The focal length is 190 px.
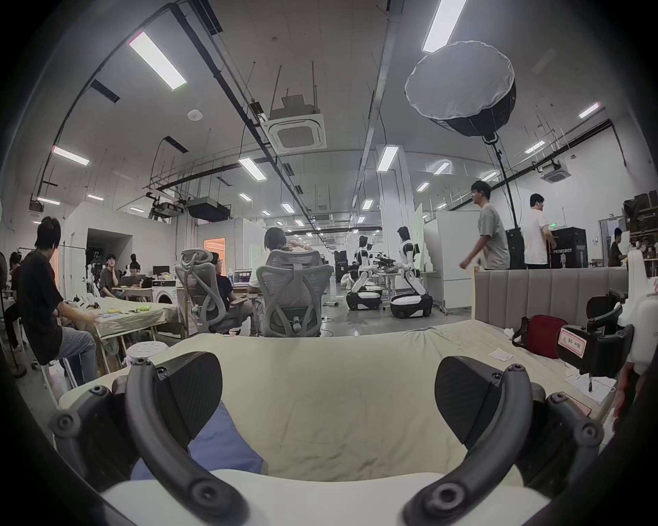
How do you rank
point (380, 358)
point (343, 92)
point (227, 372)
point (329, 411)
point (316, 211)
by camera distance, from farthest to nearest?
point (316, 211), point (343, 92), point (380, 358), point (227, 372), point (329, 411)

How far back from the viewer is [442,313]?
115.18 inches

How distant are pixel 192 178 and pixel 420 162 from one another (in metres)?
7.731

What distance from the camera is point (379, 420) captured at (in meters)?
0.418

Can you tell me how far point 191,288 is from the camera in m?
1.530

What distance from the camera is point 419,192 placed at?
707.9 centimetres

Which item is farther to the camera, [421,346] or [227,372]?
[421,346]

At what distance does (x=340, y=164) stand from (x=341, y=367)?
729.4cm

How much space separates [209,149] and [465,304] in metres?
8.027

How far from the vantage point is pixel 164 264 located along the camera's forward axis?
546.6 centimetres

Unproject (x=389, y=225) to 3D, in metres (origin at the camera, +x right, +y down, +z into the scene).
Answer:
(1.954, -1.250, 6.051)

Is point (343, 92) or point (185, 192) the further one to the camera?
point (185, 192)

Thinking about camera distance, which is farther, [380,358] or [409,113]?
[409,113]

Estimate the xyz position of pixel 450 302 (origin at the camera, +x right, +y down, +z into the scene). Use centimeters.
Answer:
(211.6, 68.5, 294.3)

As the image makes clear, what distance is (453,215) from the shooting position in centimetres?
292.4

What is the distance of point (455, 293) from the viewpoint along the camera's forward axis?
2927mm

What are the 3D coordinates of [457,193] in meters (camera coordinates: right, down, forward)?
(5.545, -3.035, 6.926)

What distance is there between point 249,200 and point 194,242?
290.4cm

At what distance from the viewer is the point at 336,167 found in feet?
22.671

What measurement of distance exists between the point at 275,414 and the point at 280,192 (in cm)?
804.9

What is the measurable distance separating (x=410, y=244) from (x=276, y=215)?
21.540 ft

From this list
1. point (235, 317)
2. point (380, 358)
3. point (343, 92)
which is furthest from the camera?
point (343, 92)

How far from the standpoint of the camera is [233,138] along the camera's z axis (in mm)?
4675
